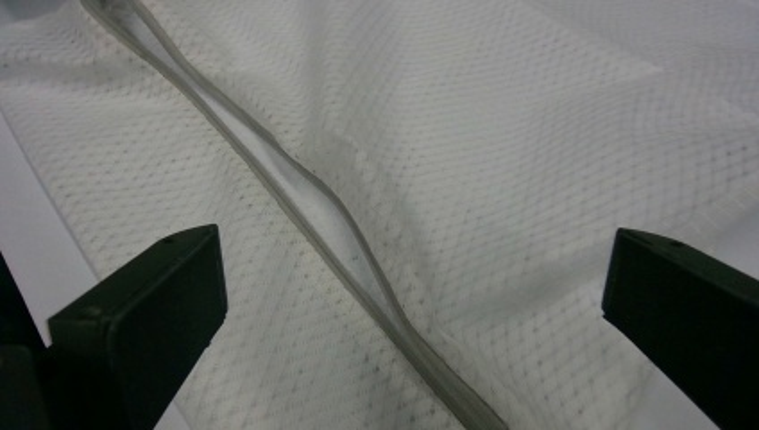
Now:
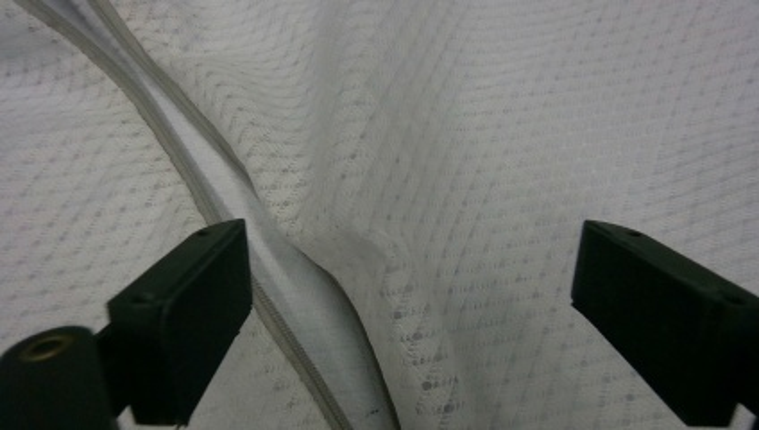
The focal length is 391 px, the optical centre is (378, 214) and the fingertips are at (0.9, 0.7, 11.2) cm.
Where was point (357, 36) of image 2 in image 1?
[331, 53]
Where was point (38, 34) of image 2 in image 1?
[133, 63]
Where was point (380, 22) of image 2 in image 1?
[344, 41]
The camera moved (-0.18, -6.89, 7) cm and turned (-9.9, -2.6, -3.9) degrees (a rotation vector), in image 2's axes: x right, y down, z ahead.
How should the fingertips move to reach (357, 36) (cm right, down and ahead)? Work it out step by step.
In image 1: (331, 53)
Lens distortion: small
Corrected for the turn = (331, 53) rotated by (9.9, 2.6, 3.9) degrees = (360, -35)
Disparity in y = -35 − 36 = -71 px
Pixels from centre = -35 − 214 = -249 px
Depth = (focal length × move down − pixels from centre × move ahead) ÷ disparity = (391 × (-6.89) − (-249) × 7) ÷ (-71) = (-2693.99 − (-1743)) ÷ (-71) = -950.99 ÷ (-71) = 13.4 cm
Right of the camera = (x − centre x) × depth ÷ focal length = (357 − 378) × 13.4 ÷ 391 = -0.7 cm
Down from the camera = (y − centre y) × depth ÷ focal length = (36 − 214) × 13.4 ÷ 391 = -6.1 cm
Offset = (right, down, depth) − fingertips = (-0.7, -6.1, 13.4) − (0.9, 0.7, 11.2) = (-1.6, -6.8, 2.2) cm
Between the fingers? no
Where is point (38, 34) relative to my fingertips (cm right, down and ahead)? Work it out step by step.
In image 1: (133, 63)
Lens distortion: small
Corrected for the turn = (133, 63) rotated by (9.9, 2.6, 3.9) degrees = (150, -33)
Disparity in x = 150 − 38 = 112 px
Pixels from centre = 150 − 378 = -228 px
Depth = (focal length × move right − pixels from centre × move ahead) ÷ disparity = (391 × (-0.18) − (-228) × 7) ÷ 112 = (-70.38 − (-1596)) ÷ 112 = 1525.62 ÷ 112 = 13.6 cm
Right of the camera = (x − centre x) × depth ÷ focal length = (38 − 378) × 13.6 ÷ 391 = -11.8 cm
Down from the camera = (y − centre y) × depth ÷ focal length = (34 − 214) × 13.6 ÷ 391 = -6.3 cm
Offset = (right, down, depth) − fingertips = (-11.8, -6.3, 13.6) − (0.9, 0.7, 11.2) = (-12.7, -7.0, 2.4) cm
Between the fingers? no
